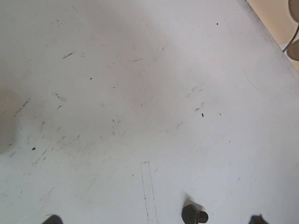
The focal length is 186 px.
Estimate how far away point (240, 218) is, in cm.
28.9
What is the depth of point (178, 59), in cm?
27.8
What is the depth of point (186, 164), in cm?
25.5
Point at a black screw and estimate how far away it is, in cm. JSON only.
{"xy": [193, 216], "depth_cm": 23.0}
